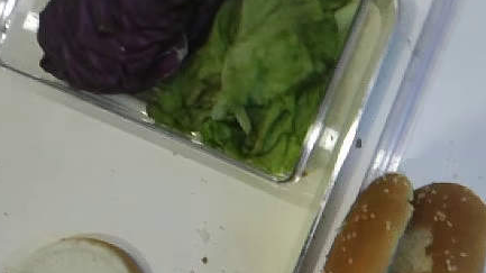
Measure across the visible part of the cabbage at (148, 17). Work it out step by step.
True size ≈ 10.4 cm
Opposite edges: (39, 17), (213, 17)
Size in pixels = 213 − 39 = 174 px
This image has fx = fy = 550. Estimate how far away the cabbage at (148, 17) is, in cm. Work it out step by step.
Distance = focal length × true size ÷ size in pixels = 550 × 10.4 ÷ 174 = 32.9 cm
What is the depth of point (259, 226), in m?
0.337
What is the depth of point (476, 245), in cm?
24.9
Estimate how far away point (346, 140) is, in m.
0.328
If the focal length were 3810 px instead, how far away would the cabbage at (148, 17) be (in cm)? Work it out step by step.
Distance = focal length × true size ÷ size in pixels = 3810 × 10.4 ÷ 174 = 227.7 cm
